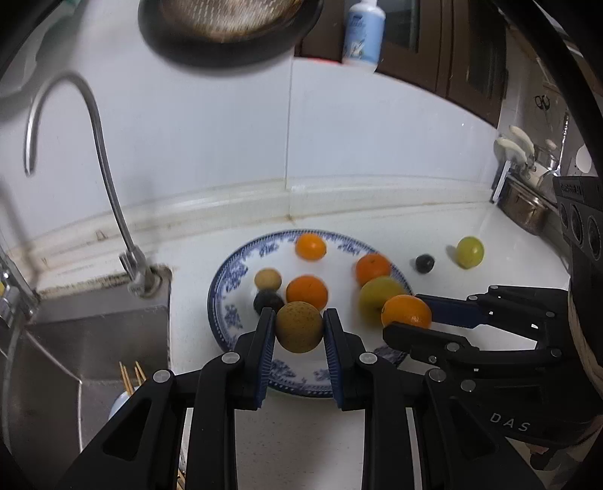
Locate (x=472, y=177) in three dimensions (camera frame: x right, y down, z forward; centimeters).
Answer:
(49.4, -22.5, 50.0)

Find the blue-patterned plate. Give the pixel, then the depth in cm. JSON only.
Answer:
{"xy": [230, 274], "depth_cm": 25.2}

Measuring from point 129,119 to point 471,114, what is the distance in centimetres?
66.9

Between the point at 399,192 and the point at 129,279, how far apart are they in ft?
1.611

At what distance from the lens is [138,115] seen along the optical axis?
0.200m

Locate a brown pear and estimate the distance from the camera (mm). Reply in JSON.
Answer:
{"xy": [299, 327], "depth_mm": 105}

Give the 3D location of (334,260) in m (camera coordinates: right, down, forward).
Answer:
(0.044, 0.005, 0.292)

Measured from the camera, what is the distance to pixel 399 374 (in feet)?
0.215

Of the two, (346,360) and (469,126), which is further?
(469,126)

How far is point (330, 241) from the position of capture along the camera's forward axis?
0.314 metres

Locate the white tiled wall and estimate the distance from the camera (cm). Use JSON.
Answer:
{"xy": [339, 150], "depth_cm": 33.9}

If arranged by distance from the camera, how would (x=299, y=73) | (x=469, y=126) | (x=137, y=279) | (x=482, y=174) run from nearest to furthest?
(x=137, y=279)
(x=299, y=73)
(x=469, y=126)
(x=482, y=174)

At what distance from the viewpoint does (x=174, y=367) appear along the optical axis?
173 millimetres

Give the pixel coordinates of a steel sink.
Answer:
[75,346]

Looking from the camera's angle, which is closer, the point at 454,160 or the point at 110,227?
the point at 110,227

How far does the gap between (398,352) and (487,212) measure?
59.9 cm

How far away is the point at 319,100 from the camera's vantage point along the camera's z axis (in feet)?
0.904

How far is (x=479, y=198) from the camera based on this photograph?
548 millimetres

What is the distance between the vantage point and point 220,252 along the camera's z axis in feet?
0.986

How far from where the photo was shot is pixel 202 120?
24.2cm

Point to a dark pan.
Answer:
(225, 29)

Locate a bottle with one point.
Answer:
(363, 32)

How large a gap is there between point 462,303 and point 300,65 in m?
0.325
